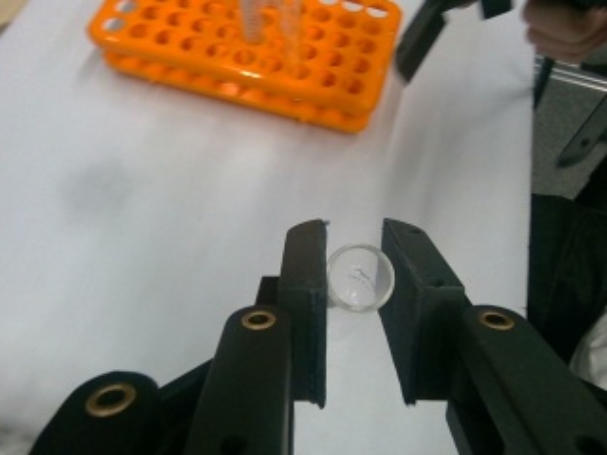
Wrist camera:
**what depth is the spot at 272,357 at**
That's 0.063 m.

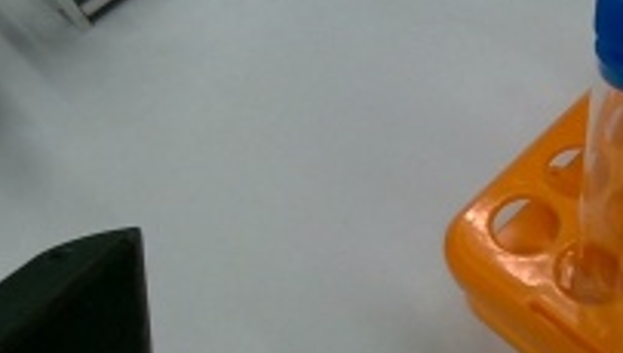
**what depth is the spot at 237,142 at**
That's 0.295 m.

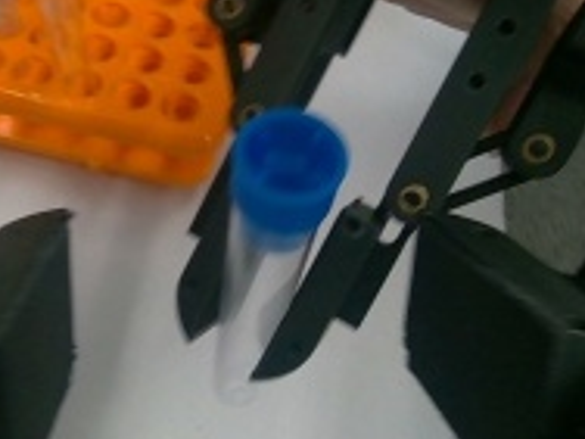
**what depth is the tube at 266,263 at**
That's 0.119 m.

